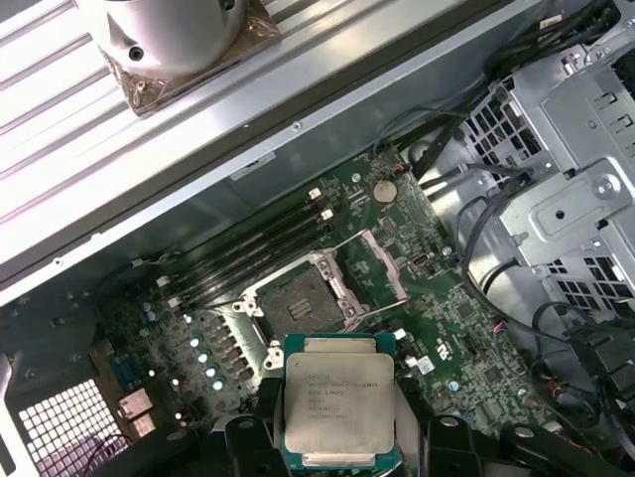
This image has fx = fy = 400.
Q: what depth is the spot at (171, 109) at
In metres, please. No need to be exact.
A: 0.38 metres
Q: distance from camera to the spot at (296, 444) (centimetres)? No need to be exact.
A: 15 centimetres
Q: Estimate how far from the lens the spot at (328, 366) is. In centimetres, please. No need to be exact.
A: 16 centimetres
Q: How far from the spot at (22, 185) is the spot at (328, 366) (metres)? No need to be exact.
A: 0.38 metres
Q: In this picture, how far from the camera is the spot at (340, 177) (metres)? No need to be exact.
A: 0.35 metres
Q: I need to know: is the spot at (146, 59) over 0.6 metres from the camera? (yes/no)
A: no
